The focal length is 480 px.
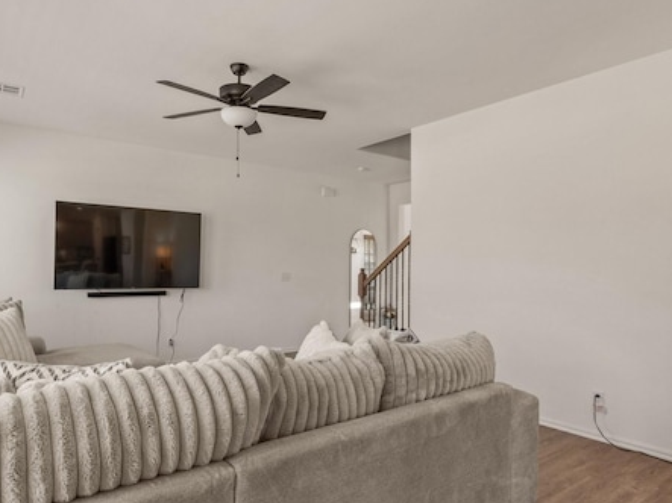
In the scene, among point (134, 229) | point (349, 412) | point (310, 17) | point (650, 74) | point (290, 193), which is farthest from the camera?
point (290, 193)

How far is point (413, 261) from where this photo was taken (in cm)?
472

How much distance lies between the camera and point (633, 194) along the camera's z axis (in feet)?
11.1

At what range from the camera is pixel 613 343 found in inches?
134

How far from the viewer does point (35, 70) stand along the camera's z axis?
3.24 m

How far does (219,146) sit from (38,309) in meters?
2.52

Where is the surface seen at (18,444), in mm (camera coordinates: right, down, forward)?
(-649, 396, 911)

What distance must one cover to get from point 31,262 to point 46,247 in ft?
0.67

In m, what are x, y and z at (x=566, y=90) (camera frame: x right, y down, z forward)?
(1.65, -1.16, 3.71)

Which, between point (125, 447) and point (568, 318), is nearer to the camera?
point (125, 447)

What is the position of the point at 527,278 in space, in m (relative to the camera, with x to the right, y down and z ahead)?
(1.47, 0.21, 3.87)

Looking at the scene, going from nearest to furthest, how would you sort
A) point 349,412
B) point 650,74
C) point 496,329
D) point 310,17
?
point 349,412, point 310,17, point 650,74, point 496,329

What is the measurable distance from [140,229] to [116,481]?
440 centimetres

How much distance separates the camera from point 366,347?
1.81 m

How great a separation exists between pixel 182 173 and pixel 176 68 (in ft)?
7.80

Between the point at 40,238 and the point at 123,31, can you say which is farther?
the point at 40,238

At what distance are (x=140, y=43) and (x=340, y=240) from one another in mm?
4380

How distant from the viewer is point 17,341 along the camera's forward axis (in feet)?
8.89

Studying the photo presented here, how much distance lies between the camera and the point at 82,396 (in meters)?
1.03

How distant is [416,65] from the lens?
3340 millimetres

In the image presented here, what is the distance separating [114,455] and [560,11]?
115 inches

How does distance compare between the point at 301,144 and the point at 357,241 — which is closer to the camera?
the point at 301,144

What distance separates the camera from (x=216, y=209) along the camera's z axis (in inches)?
227
